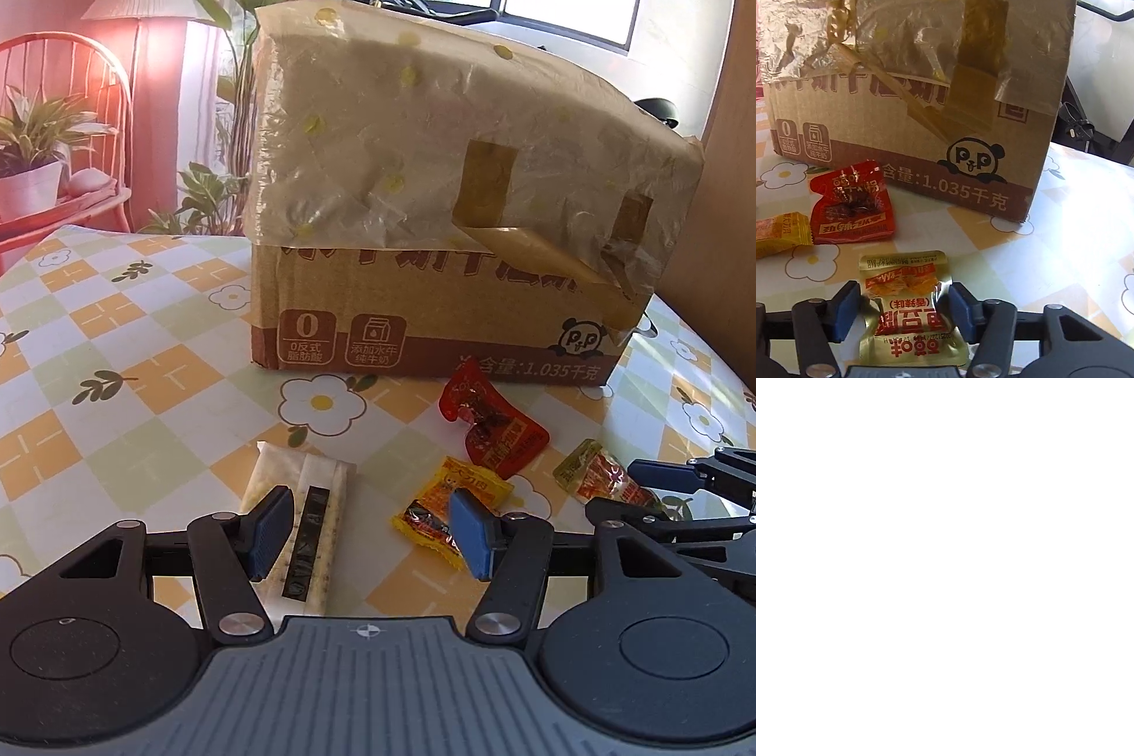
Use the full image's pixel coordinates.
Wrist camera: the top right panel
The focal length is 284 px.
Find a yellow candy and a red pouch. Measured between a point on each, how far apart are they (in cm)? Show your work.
Yellow candy: pixel (769, 238), depth ≈ 18.5 cm
Red pouch: pixel (854, 212), depth ≈ 23.2 cm
Gap across the image ≈ 5.7 cm
Depth gap = 23.2 − 18.5 = 4.7 cm
Straight-line distance = √(gap across the image² + depth gap²) = √(5.7² + 4.7²) = 7.4 cm
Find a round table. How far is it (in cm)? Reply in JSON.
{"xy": [1094, 259], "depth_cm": 19.1}
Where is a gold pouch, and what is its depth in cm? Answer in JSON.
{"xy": [908, 312], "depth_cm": 12.9}
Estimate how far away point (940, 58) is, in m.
0.170
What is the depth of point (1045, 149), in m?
0.178
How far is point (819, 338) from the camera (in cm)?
7.0
